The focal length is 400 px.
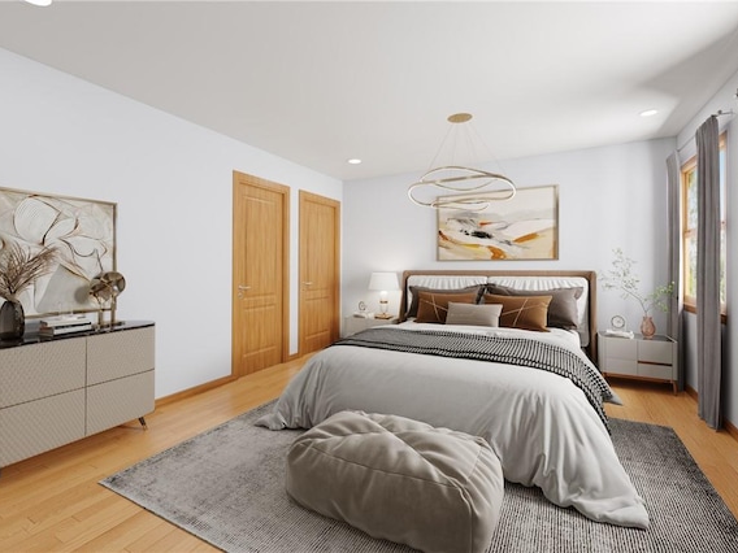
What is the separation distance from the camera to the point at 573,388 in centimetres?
230

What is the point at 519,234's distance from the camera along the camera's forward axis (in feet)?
16.1

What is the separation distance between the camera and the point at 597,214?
15.1 ft

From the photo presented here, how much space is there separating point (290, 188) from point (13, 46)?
2883 millimetres

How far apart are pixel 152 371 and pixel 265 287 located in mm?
1883

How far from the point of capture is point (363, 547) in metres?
1.71

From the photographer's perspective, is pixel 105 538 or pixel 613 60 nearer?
pixel 105 538

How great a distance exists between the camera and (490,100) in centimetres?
326

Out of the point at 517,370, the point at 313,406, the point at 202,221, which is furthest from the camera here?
the point at 202,221

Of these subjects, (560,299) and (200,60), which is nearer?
(200,60)

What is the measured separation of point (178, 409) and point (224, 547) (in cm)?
190

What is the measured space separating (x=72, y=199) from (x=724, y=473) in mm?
4488

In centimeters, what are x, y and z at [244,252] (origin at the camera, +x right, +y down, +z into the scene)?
(-137, -26, 433)

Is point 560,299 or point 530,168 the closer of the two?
point 560,299

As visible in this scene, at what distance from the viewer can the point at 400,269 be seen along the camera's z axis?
18.5 feet

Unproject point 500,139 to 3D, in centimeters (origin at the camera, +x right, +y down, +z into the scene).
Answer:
(137, -143, 423)

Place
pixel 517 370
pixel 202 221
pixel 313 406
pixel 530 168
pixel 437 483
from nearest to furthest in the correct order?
pixel 437 483
pixel 517 370
pixel 313 406
pixel 202 221
pixel 530 168

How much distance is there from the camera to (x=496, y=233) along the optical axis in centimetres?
501

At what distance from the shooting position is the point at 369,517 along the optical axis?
5.61 feet

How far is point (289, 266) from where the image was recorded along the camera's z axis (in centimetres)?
498

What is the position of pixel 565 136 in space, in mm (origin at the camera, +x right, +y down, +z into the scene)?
(2022, -1440, 4198)

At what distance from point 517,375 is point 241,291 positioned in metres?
3.00

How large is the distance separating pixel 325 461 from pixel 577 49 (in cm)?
281
